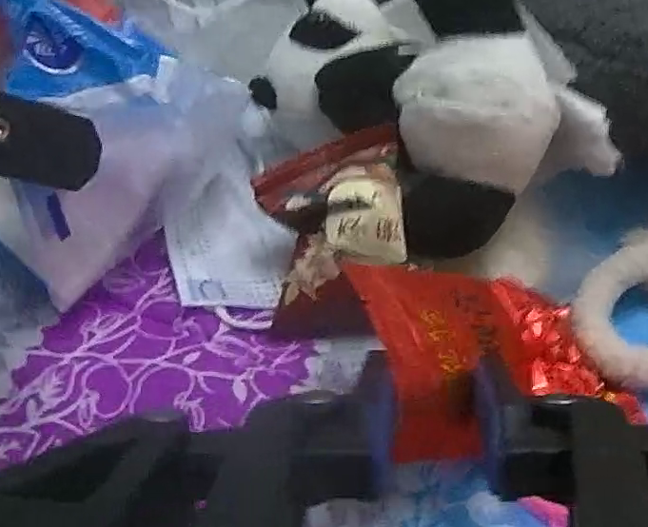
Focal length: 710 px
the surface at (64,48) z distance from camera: 18.1cm
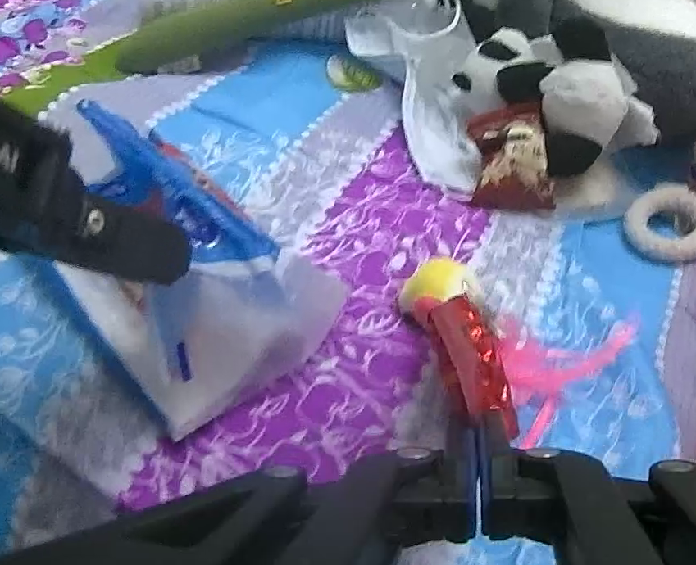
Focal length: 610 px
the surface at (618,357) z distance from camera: 24.4cm
